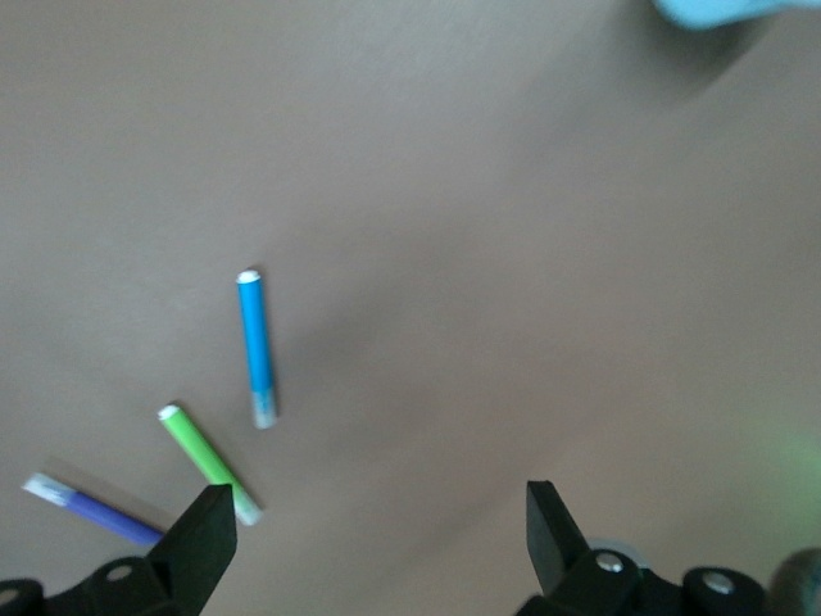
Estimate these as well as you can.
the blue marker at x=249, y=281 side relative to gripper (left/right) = Left
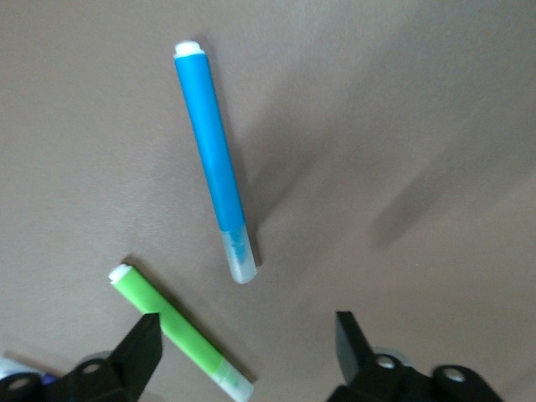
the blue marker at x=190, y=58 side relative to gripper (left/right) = Left
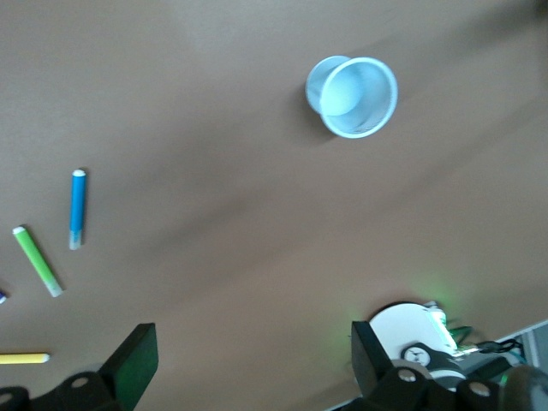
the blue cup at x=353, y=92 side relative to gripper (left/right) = Right
